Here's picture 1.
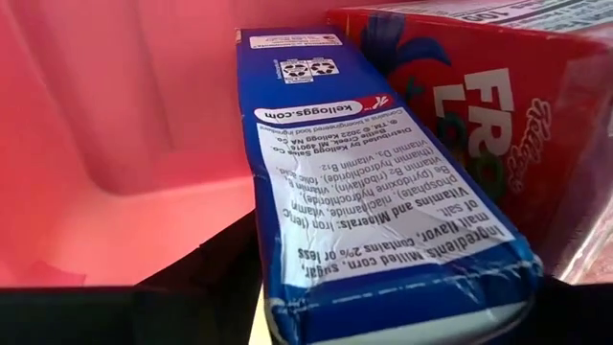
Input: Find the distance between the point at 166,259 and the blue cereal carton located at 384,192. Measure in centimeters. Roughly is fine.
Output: 17
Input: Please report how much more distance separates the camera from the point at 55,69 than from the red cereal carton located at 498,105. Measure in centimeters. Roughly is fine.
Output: 6
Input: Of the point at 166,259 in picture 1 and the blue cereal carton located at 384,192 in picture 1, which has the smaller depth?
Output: blue cereal carton located at 384,192 in picture 1
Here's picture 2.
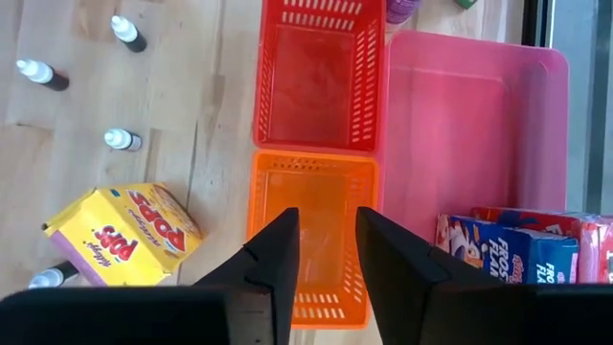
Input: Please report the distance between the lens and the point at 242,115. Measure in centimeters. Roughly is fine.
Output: 32
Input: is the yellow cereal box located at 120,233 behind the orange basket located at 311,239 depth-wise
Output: No
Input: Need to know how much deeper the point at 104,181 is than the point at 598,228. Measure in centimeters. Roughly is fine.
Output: 7
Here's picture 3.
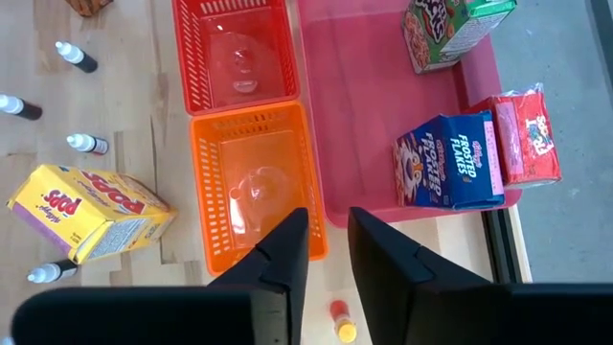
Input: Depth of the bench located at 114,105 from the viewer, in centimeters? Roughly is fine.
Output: 36
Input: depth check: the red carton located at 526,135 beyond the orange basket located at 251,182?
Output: No
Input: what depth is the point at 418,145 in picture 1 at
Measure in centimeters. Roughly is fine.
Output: 8
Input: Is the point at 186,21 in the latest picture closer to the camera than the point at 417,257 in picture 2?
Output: No
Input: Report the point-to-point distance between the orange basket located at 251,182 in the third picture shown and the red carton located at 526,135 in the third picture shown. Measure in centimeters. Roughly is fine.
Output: 26
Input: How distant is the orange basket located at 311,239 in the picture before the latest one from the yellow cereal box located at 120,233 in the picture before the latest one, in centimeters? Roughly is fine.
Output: 19
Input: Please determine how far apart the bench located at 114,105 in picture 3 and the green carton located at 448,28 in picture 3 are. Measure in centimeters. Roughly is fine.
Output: 36
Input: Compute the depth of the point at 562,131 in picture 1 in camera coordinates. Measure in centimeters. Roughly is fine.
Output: 7
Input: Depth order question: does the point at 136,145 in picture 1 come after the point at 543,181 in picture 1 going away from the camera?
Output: Yes
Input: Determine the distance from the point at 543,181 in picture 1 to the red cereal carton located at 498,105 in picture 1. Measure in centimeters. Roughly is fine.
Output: 2
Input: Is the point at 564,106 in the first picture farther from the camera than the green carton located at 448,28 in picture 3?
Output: No
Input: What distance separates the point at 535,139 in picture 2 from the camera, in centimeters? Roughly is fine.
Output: 33
